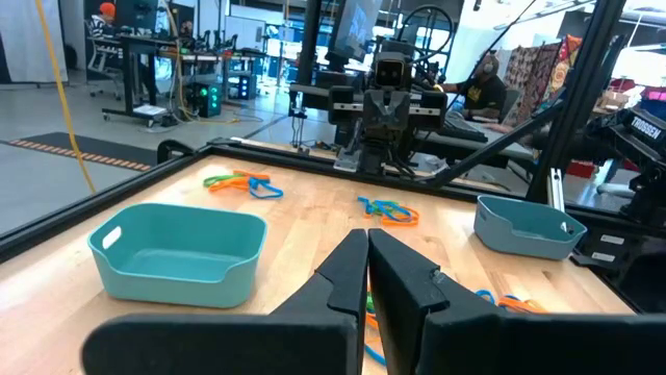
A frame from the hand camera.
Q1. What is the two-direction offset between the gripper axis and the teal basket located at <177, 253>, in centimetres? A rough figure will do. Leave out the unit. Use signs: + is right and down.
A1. (-19, 14)

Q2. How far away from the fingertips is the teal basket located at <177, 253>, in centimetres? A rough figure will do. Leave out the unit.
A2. 34

